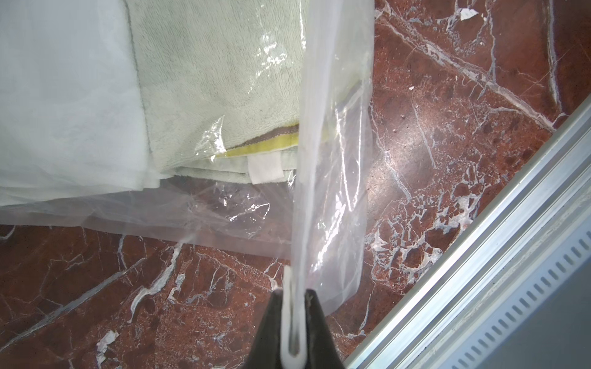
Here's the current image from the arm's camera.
- the spot at 471,267 to the white clip near 291,347 dist: 270 millimeters
- the spot at 53,42 or the white clip near 291,347 in front: The white clip near 291,347
- camera-to-spot at 497,94 distance: 207 millimeters
